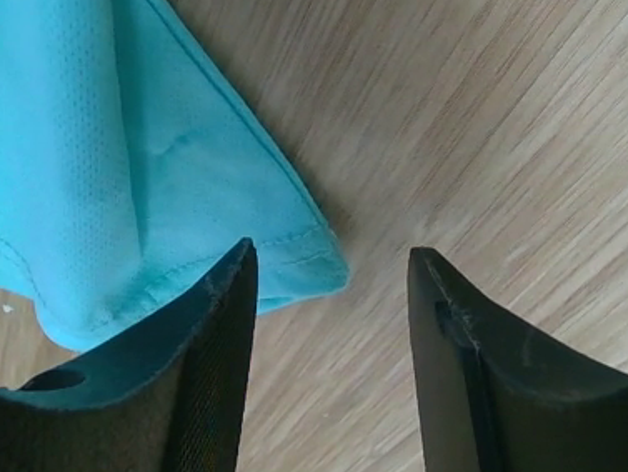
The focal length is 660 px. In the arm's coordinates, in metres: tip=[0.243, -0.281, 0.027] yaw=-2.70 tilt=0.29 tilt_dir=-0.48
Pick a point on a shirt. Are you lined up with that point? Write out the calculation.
Shirt: at (0, 59)
Going straight down, the gripper lands at: (348, 213)
Gap right in the image ≈ -0.070 m
Gap up in the image ≈ 0.043 m
Image right, in the arm's axes = (cos(yaw), sin(yaw)) = (cos(-2.70), sin(-2.70)) = (-0.904, -0.427)
Image up, in the arm's axes = (-sin(yaw), cos(yaw)) = (0.427, -0.904)
Move = gap right × image right + gap up × image up = -0.070 × (-0.904, -0.427) + 0.043 × (0.427, -0.904) = (0.082, -0.009) m
New position = tip + move = (0.243, -0.281) + (0.082, -0.009) = (0.325, -0.290) m
Length of the move = √(0.082² + (-0.009)²) = 0.082 m
Lined up (within 0.02 m)? 0.082 ≥ 0.02, so no
